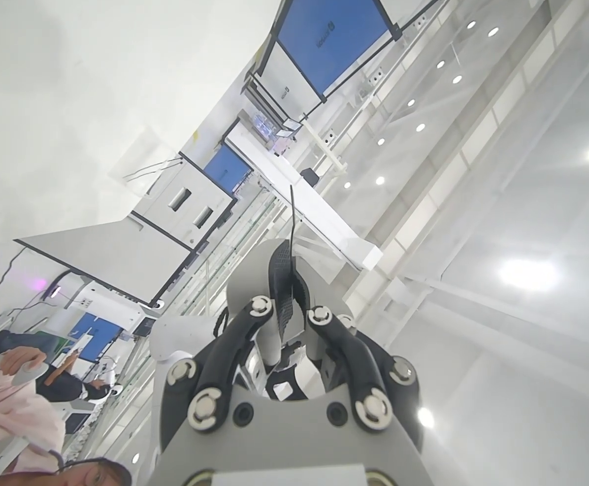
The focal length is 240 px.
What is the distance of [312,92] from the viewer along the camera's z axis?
280.5 cm

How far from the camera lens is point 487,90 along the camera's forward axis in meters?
4.206

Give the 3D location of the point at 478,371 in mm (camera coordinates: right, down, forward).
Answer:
(2527, 1760, 2942)

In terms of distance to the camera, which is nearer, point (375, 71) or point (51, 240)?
point (51, 240)

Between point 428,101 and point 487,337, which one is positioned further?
point 428,101

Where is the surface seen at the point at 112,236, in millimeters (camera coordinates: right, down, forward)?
(-747, -27, 895)

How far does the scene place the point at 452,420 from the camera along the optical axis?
293.1 cm

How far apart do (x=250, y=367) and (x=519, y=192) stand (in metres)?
4.818

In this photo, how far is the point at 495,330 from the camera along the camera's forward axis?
2.988 meters

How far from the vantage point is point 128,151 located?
34.2cm

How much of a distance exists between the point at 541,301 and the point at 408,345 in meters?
1.887

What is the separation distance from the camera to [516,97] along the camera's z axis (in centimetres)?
388.1

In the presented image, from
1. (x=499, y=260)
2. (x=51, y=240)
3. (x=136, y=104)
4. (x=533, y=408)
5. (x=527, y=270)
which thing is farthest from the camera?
(x=499, y=260)

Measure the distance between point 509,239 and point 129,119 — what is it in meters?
4.484

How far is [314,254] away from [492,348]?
333.2 centimetres

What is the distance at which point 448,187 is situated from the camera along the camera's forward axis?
4.052 m

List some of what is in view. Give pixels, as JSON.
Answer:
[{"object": "zip tie", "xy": [293, 219]}]

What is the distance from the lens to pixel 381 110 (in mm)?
5554
